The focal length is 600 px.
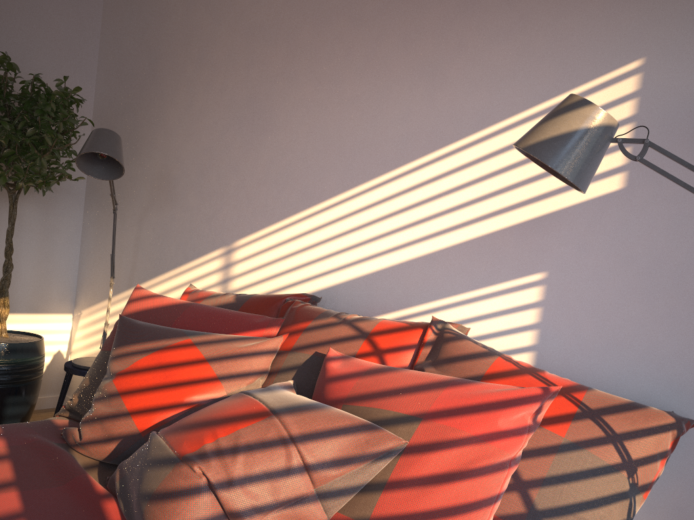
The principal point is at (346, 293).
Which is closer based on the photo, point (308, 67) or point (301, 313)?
point (301, 313)

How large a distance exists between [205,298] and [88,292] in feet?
5.21

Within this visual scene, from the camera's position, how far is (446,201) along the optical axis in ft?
7.01

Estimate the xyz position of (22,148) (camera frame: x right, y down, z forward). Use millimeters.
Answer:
(-1630, -725, 3011)

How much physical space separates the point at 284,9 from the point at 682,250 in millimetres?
1976

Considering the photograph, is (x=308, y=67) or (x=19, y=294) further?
(x=19, y=294)

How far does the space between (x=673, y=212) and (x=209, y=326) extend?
154 centimetres

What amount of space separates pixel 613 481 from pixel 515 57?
135 centimetres

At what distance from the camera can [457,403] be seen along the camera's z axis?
4.67 feet

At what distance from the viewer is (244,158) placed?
2856 millimetres

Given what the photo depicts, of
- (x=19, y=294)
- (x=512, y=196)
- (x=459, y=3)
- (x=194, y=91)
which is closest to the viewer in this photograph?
(x=512, y=196)

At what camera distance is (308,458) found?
133cm

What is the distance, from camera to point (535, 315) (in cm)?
191

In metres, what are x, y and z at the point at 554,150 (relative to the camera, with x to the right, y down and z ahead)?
(0.44, -0.30, 1.27)

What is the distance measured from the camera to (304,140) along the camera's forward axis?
2600 mm

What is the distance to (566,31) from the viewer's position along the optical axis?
188cm

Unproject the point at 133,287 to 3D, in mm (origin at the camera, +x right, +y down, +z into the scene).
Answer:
(-1230, -32, 3453)

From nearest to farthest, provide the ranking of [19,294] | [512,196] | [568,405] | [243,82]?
[568,405], [512,196], [243,82], [19,294]

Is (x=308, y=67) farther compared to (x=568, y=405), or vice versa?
(x=308, y=67)

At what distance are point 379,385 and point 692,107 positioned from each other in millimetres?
1145

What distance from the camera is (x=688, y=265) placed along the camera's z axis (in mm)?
1639

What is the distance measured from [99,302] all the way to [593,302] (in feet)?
9.70

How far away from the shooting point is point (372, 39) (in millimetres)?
2377
